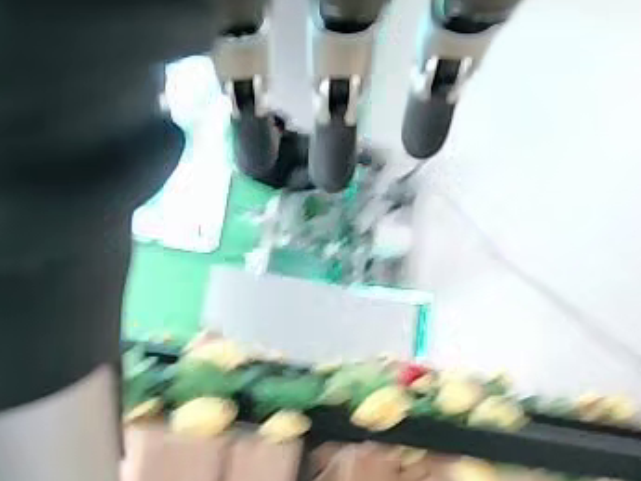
[request] Is the gap between the camera and point [339, 97] smaller than 300 millimeters? Reply YES or NO.
[reply] YES
[request] Is point [130, 197] less than 100 millimeters out from the lens? Reply YES or NO.
[reply] YES
[request] Can you measure point [84, 286] to point [56, 435]?
[reply] about 20 millimeters
[request] Tell me the distance between the camera and point [56, 435].
[reply] about 66 millimeters
[request] Please tell me the depth of point [84, 286] as seen from the camera.
[reply] about 61 millimeters
